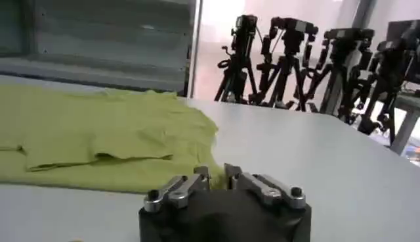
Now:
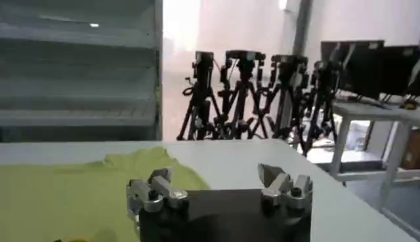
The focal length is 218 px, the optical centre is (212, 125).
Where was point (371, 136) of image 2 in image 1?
out of view
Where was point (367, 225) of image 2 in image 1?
out of view
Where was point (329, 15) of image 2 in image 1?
out of view
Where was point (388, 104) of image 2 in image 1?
out of view
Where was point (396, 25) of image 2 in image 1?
out of view
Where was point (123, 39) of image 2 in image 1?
out of view
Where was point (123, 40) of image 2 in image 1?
out of view
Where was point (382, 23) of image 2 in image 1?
out of view
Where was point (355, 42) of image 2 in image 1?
out of view
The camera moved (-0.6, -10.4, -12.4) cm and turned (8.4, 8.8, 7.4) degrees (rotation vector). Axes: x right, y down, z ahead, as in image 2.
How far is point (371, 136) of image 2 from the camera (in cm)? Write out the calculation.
Match in image 1: out of view, so can't triangulate
Estimated depth ≈ 235.1 cm
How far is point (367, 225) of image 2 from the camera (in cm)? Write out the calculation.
Match in image 1: out of view, so can't triangulate
Estimated depth ≈ 36.8 cm
